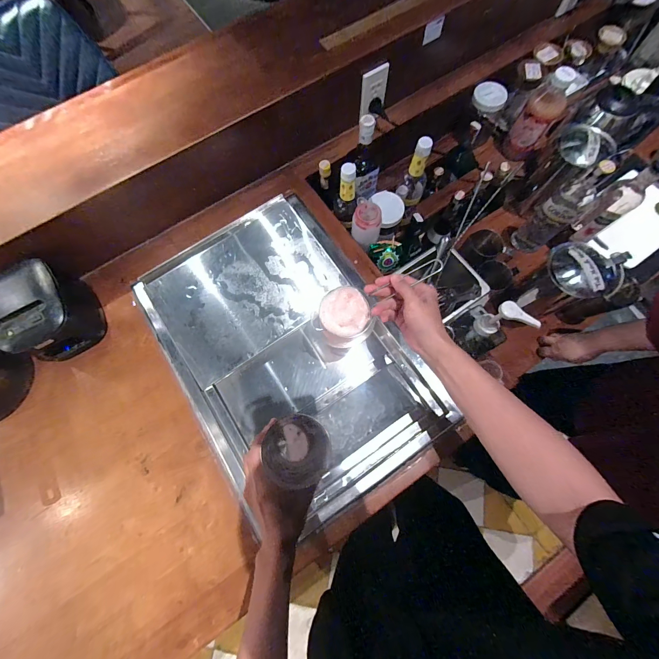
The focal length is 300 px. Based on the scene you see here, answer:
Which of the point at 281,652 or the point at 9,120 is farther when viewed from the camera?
the point at 9,120

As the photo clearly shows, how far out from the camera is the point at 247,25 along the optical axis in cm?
103.2

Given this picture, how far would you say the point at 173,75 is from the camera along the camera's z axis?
0.639 metres

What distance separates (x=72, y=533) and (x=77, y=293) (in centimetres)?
45.4

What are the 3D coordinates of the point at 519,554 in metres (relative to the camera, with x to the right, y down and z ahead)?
(0.727, 0.859, 1.145)

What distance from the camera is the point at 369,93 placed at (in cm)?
69.6

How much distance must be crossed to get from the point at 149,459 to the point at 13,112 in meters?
1.127

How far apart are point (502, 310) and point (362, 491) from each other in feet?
1.302

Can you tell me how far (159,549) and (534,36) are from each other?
1.454 metres

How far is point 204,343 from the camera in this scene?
2.048 ft

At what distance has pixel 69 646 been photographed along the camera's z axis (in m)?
0.492

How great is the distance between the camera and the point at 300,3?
3.580ft

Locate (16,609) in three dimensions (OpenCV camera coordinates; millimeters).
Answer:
(-544, 486, 521)

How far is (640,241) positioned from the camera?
0.856 metres

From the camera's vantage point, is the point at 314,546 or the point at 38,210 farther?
the point at 38,210

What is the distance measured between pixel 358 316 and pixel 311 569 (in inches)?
47.21

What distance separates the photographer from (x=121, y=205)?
0.620m

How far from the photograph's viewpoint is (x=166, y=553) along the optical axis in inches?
20.59

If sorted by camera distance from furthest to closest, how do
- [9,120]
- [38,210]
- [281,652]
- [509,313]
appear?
1. [9,120]
2. [38,210]
3. [509,313]
4. [281,652]

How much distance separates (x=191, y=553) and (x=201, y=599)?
0.233 ft

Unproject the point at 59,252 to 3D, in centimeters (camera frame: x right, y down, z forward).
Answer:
(-51.8, -14.8, 57.4)

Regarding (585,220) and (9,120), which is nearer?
(585,220)

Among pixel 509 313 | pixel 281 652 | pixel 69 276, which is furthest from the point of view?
pixel 69 276
